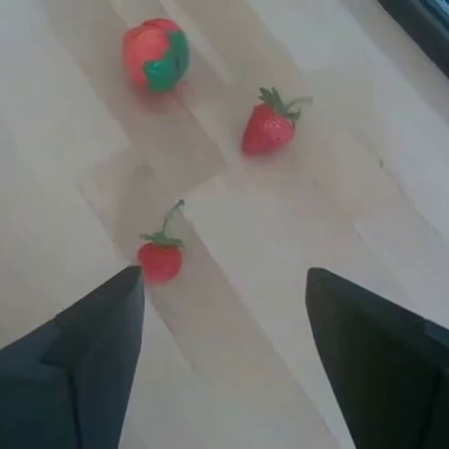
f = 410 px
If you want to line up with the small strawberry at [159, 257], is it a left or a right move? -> left
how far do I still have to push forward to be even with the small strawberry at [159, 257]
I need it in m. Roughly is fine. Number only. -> 0.12
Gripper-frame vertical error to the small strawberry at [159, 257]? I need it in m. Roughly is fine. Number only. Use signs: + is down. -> 0.05
